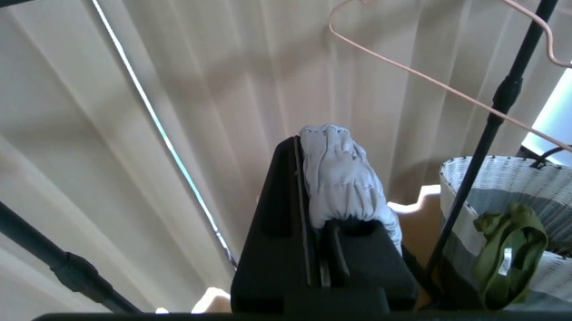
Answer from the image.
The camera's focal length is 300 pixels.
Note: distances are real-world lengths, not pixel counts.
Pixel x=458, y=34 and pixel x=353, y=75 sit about 30.1cm from each other.
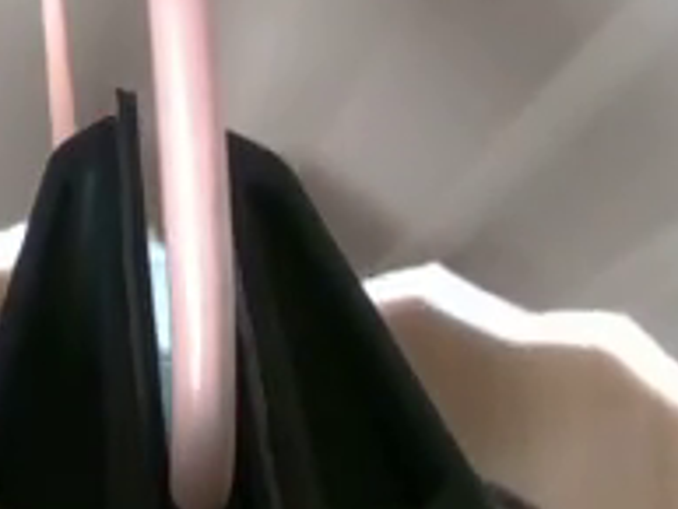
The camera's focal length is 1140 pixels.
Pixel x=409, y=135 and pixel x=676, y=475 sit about 50.3cm from each other.
